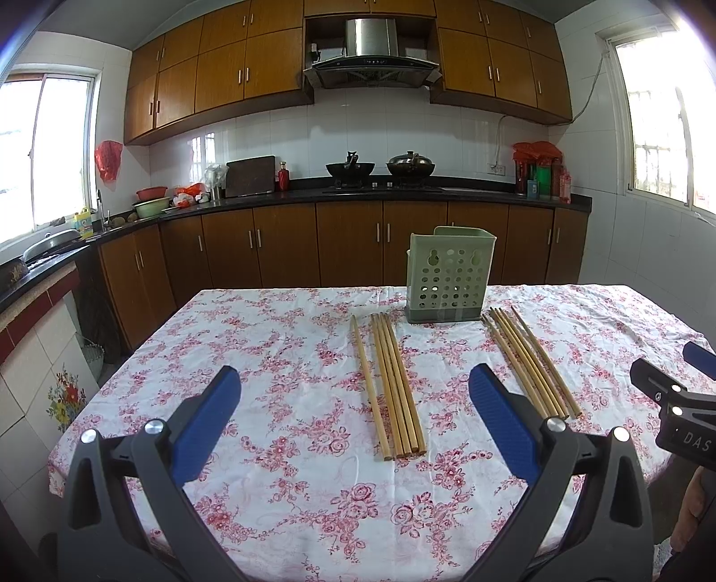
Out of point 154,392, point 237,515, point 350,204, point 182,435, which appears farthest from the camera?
point 350,204

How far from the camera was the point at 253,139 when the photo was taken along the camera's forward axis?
1867 millimetres

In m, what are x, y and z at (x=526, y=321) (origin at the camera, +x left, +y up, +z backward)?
(-0.306, -0.052, -0.428)

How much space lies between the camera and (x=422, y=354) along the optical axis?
0.36m

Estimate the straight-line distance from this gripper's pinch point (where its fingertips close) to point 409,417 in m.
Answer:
0.17

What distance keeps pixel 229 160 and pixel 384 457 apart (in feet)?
7.80

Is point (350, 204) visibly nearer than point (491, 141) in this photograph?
Yes

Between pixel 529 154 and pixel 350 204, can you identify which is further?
pixel 529 154

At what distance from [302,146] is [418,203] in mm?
1064

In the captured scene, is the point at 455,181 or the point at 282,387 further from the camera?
the point at 455,181

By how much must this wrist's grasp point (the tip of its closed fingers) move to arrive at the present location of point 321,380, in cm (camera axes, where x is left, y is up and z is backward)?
(4.1, -7.1, -18.8)

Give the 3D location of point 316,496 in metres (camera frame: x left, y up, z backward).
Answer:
(0.033, -0.167, -0.178)

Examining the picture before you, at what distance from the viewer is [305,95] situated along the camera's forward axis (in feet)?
5.02

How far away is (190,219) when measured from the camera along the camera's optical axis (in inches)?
60.76

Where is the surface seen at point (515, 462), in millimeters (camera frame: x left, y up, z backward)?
(-51, -55, -65)

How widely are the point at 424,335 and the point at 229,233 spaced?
5.061 ft

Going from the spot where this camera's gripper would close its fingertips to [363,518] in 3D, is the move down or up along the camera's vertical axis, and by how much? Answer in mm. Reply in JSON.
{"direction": "down", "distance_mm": 140}

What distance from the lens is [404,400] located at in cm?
28.0

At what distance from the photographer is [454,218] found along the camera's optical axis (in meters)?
1.53

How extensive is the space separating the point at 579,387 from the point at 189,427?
401mm

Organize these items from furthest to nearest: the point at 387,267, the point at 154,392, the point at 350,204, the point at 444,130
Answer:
the point at 444,130
the point at 387,267
the point at 350,204
the point at 154,392

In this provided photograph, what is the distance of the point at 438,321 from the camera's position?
1.441 feet

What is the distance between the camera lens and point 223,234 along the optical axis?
62.32 inches

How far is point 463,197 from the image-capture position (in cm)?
147.3

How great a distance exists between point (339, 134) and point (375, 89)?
0.48 m

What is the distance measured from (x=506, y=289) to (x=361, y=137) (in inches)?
70.44

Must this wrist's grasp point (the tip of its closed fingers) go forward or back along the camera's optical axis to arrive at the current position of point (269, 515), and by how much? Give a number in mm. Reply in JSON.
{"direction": "forward", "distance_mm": 26}
